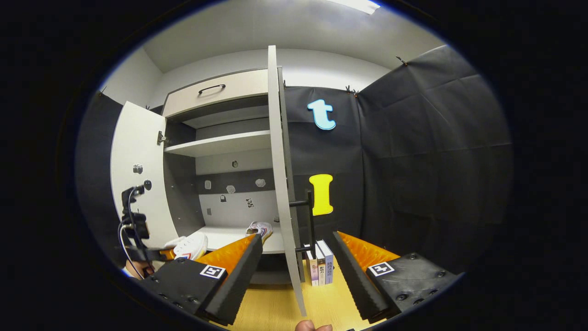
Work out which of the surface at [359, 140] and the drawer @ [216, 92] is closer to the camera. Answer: the drawer @ [216, 92]
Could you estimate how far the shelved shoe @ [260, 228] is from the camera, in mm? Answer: 530 millimeters
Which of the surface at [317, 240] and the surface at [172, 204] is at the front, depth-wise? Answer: the surface at [172, 204]
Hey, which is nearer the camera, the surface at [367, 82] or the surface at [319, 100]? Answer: the surface at [319, 100]
